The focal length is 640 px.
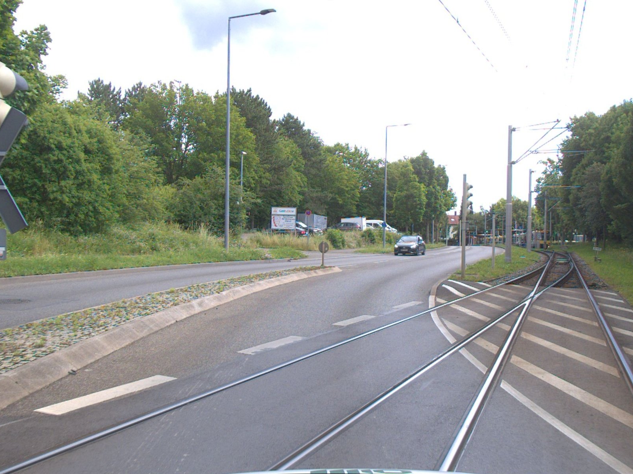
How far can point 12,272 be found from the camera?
1562 centimetres

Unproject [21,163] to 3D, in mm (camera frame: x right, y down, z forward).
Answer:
(-11427, -2712, 24955)

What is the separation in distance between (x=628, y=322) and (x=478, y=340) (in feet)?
13.7

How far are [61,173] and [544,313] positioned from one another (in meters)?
19.7

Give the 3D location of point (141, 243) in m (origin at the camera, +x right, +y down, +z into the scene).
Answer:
(-8.07, 0.26, 29.62)

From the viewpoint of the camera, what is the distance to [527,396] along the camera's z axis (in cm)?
619

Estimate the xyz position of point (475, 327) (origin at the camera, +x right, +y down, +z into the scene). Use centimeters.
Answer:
(272, 147, 1086)

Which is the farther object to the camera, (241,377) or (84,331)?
(84,331)

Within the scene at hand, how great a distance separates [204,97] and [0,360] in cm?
5994

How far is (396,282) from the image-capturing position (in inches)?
815

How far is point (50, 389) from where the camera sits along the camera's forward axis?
5820mm

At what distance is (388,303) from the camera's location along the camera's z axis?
46.2 feet

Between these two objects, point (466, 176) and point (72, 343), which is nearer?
point (72, 343)

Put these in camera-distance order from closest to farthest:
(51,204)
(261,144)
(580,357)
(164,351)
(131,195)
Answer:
(164,351) < (580,357) < (51,204) < (131,195) < (261,144)

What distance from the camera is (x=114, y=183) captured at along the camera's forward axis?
2822 centimetres

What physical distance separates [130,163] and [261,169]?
3873 centimetres

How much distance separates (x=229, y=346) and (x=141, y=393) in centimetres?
247

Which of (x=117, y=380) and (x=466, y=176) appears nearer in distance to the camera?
(x=117, y=380)

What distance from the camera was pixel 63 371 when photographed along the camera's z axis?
6.30 m

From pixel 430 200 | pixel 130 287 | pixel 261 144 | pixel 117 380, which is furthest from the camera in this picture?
pixel 430 200

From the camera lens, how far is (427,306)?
45.4 feet

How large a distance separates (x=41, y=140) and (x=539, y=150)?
80.3 ft

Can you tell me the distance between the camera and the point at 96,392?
5.85m
